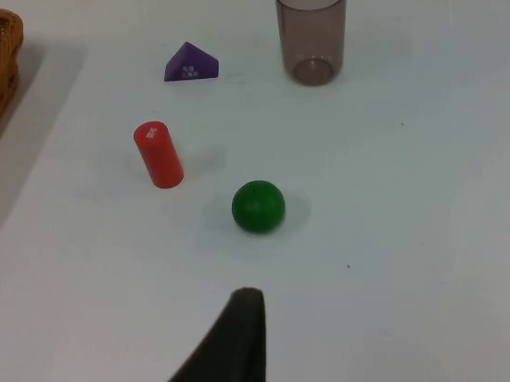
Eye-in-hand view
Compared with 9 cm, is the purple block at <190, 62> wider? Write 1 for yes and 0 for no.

0

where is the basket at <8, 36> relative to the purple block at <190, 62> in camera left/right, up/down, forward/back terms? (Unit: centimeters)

left 17.7, up 2.0, back 2.7

